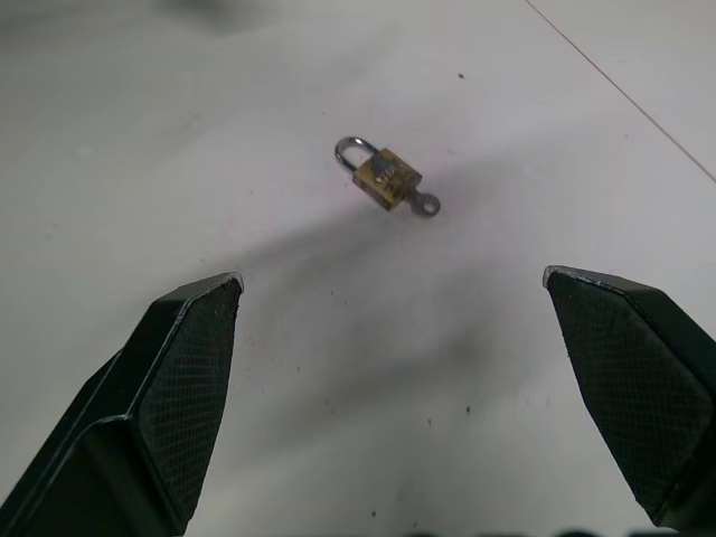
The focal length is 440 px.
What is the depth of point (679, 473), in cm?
6.2
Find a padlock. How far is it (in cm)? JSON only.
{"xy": [384, 176], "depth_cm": 19.8}
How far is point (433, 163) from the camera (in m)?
0.217
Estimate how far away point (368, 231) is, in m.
0.196
